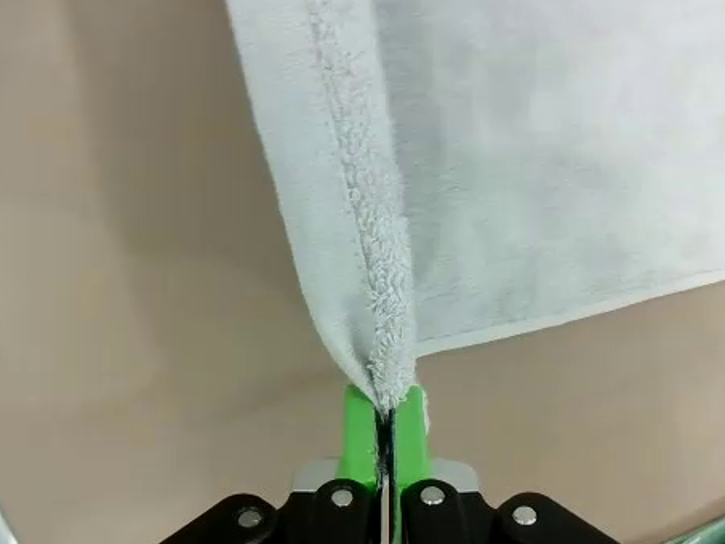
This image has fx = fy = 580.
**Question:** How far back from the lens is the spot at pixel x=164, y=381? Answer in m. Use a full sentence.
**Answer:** From where the picture was taken, the spot at pixel x=164, y=381 is about 0.229 m away.

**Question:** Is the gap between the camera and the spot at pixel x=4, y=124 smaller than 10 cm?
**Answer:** no

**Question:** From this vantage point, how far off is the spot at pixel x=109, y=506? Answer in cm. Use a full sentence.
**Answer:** The z-distance from the camera to the spot at pixel x=109, y=506 is 24.2 cm.

